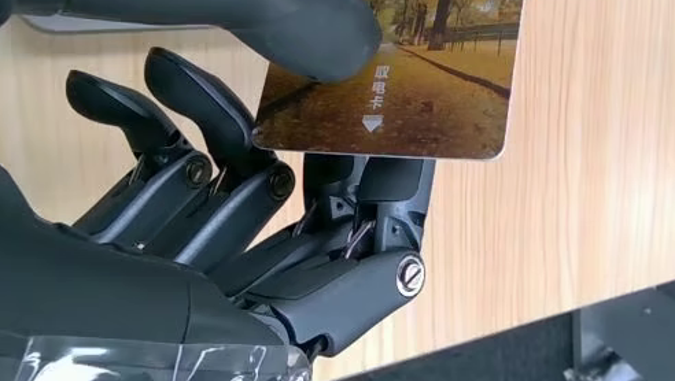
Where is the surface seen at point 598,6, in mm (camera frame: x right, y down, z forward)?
(149, -105, 319)

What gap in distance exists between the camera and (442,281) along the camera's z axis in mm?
301

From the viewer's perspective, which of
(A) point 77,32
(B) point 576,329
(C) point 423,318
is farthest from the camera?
(B) point 576,329

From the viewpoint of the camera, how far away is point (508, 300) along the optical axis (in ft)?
1.061

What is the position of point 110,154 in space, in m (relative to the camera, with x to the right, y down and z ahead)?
(-0.083, -0.014, 0.220)

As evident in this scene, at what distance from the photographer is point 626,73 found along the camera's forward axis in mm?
338

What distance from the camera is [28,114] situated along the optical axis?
206mm

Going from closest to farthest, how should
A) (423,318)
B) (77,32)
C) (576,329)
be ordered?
(77,32), (423,318), (576,329)

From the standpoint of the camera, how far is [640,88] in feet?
1.131

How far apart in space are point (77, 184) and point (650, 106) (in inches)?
12.72

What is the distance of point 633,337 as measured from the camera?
1043 millimetres

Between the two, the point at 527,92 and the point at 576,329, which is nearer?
the point at 527,92

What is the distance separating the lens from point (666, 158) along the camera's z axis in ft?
1.206

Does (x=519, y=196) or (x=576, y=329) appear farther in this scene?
(x=576, y=329)

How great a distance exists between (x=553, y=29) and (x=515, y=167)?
3.08 inches

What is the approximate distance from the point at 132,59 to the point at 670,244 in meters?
0.352

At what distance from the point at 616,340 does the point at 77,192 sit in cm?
107.8

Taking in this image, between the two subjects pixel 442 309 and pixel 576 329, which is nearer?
pixel 442 309

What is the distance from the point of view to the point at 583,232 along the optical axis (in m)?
0.342

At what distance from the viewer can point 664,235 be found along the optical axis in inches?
14.92

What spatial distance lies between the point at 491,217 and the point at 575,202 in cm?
6.3

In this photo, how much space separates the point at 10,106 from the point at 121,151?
0.038m

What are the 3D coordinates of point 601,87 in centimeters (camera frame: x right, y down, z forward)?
(15.4, -6.0, 33.0)
